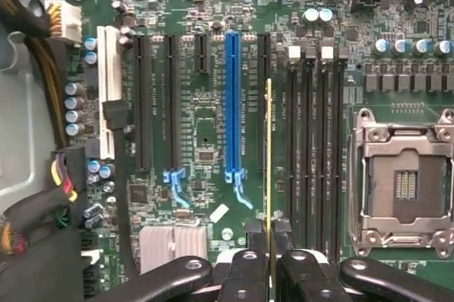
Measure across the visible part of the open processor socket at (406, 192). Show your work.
Actual size ≈ 8.3 cm
Opposite edges: (406, 124), (406, 246)
Size in pixels = 246 − 124 = 122 px
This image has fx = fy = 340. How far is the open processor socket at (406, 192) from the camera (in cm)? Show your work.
Depth = focal length × actual size ÷ size in pixels = 340 × 8.3 ÷ 122 = 23.1 cm
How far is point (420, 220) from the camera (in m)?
0.228
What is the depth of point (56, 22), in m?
0.205
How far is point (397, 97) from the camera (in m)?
0.228
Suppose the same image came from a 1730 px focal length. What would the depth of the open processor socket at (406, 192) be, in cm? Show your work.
Depth = focal length × actual size ÷ size in pixels = 1730 × 8.3 ÷ 122 = 117.7 cm
